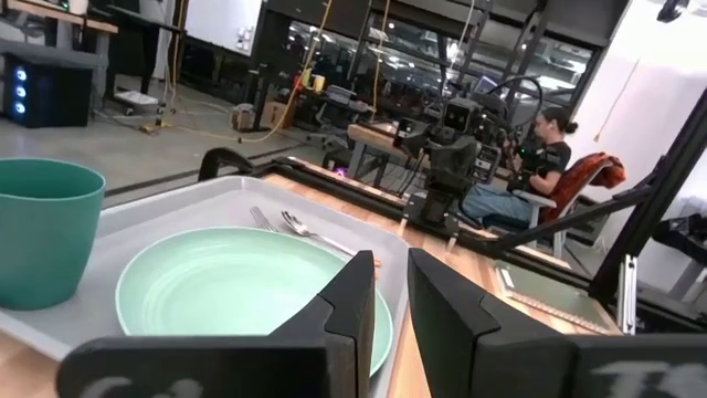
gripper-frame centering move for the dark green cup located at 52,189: Left: 26.4 cm, down: 3.4 cm.
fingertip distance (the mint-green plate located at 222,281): 32.0 cm.
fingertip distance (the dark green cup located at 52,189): 32.3 cm.
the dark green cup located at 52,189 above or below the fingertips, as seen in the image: Above.
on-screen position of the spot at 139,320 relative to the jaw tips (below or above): Below.
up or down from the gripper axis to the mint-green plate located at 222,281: Down.
